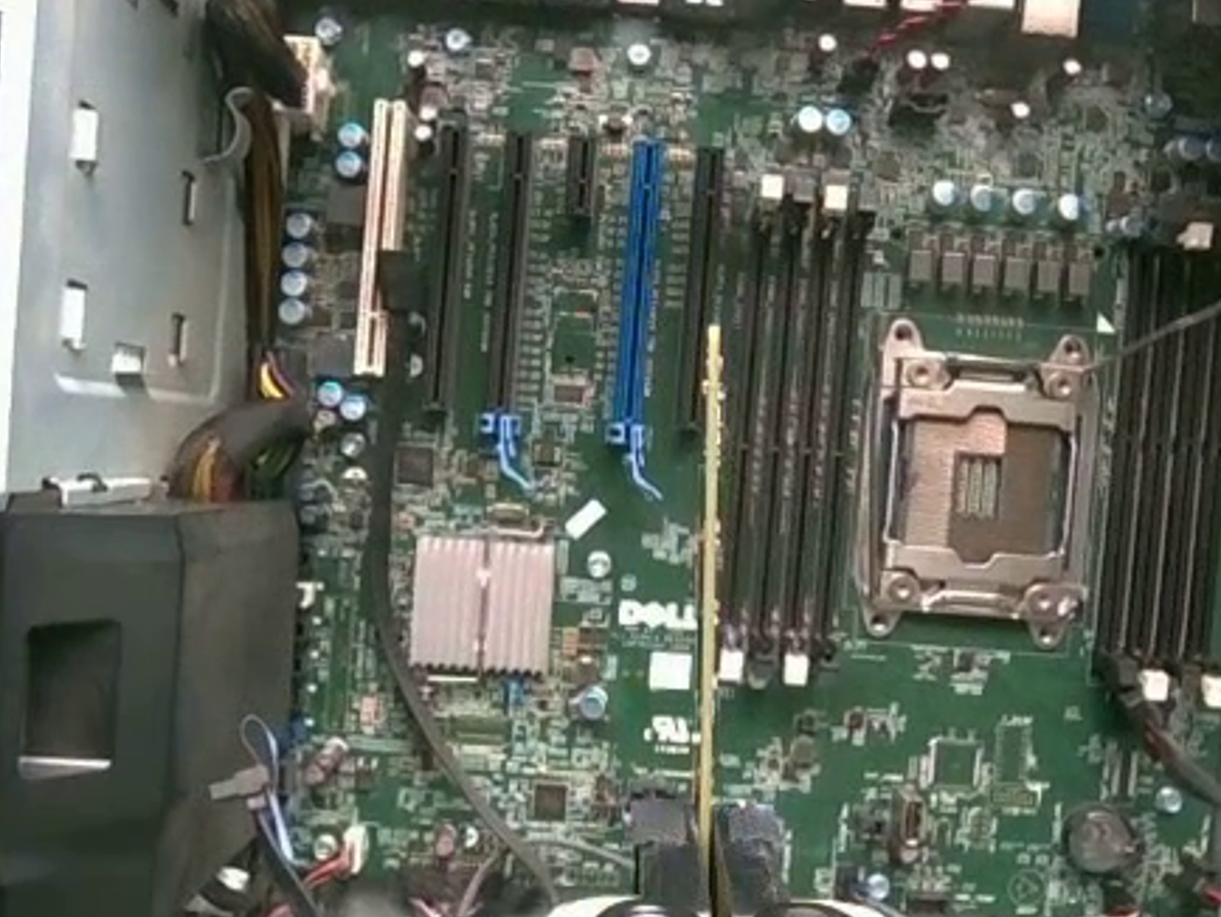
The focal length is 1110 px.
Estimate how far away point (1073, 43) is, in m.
0.34
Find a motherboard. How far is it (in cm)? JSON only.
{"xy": [938, 237], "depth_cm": 35.8}
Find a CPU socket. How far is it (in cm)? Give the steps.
Position in the image: (980, 443)
Opposite edges: (969, 615), (985, 357)
Span in the image = sqrt((985 - 969)^2 + (615 - 357)^2) = 258 px
Real span ≈ 8.4 cm
Distance from the camera = focal length * real span / span in the image = 1110 * 8.4 / 258 = 36.1 cm
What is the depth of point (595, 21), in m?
0.36
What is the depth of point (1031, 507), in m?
0.36
